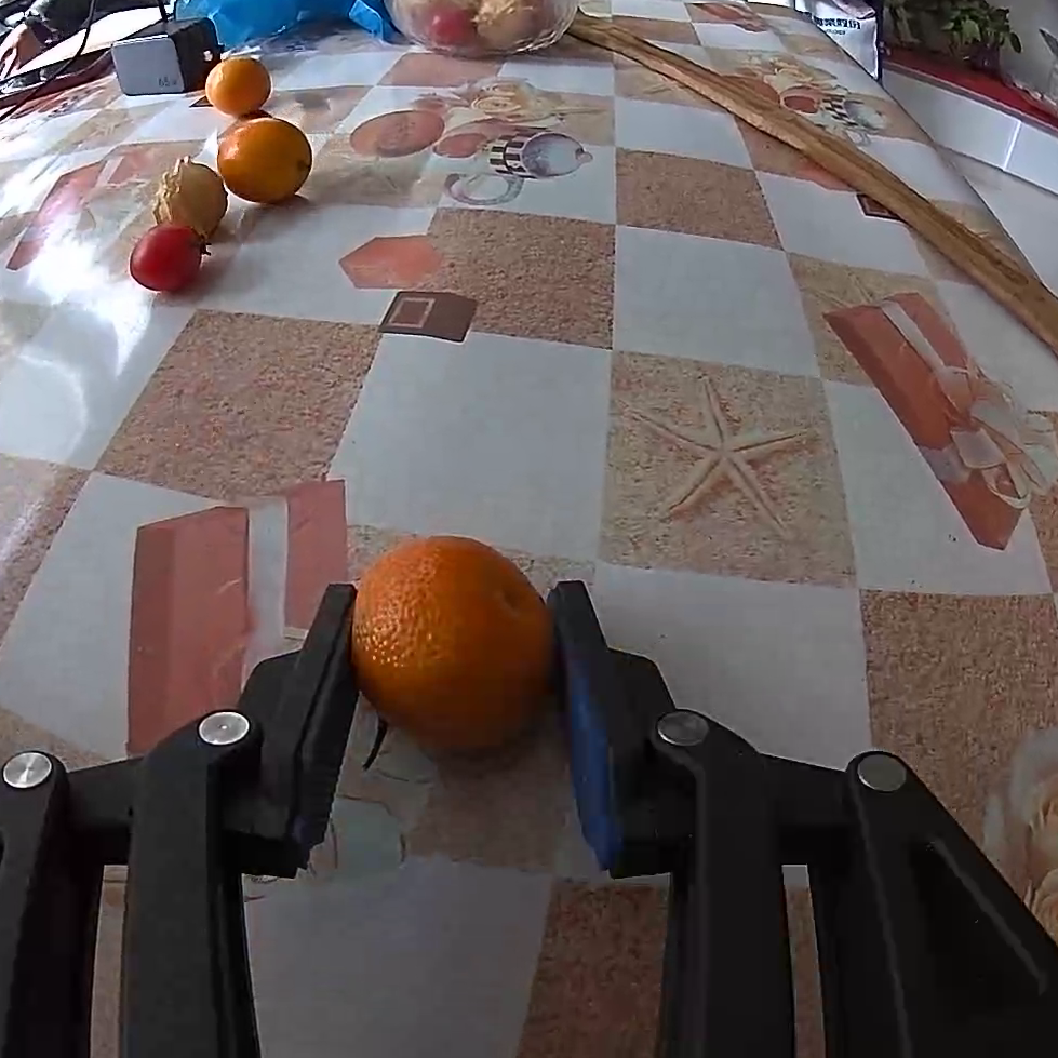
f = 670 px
With scissors working up from the picture's bottom, which of the orange near column 453, row 630 or the peeled fruit near column 189, row 197 do they reach first? the orange
As the camera sees it, on which side, right or left, is the peeled fruit near column 189, row 197 free to be touched without a sideways swipe also catching the orange near column 453, row 630? left
If a waterline drawn on the image rose steadily from its bottom edge, which of the peeled fruit near column 189, row 197 or the orange near column 453, row 630 would it reach last? the peeled fruit
A bar sliding in from the right side of the image would reach which one last, the orange near column 453, row 630 or the peeled fruit near column 189, row 197? the peeled fruit
